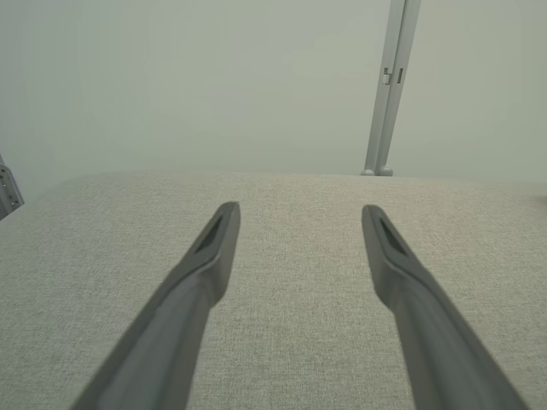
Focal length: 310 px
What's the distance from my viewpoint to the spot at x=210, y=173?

roughly 47.4 centimeters

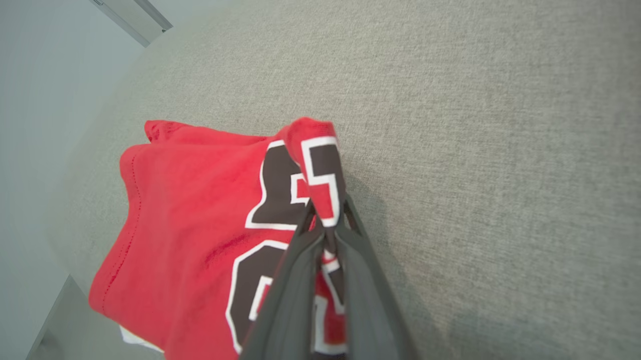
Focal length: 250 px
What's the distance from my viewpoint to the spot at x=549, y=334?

roughly 8.9 centimeters

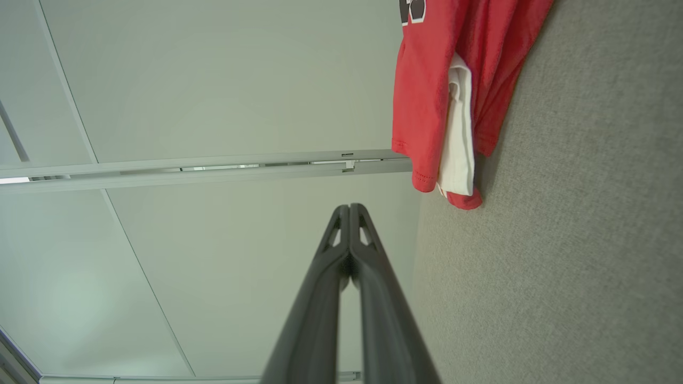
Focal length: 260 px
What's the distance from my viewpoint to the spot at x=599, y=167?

roughly 12.2 centimeters

